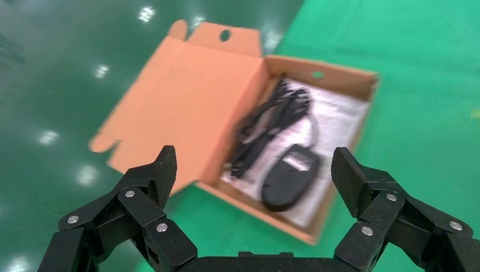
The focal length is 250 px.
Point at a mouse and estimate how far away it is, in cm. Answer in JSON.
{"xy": [288, 180], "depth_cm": 34.6}
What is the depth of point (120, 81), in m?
0.569
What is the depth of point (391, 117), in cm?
34.1
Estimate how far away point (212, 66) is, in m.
0.453
